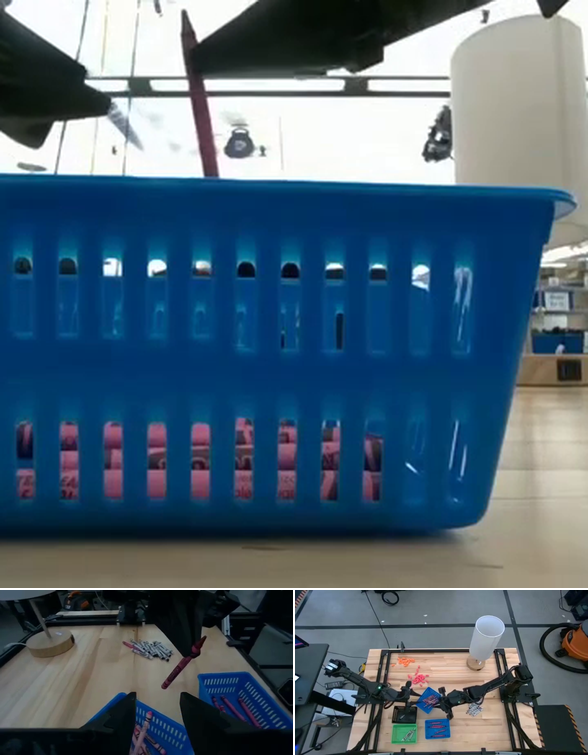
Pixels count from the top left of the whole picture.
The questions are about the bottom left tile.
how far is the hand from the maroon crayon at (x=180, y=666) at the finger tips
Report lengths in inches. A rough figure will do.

Looks like 3 inches.

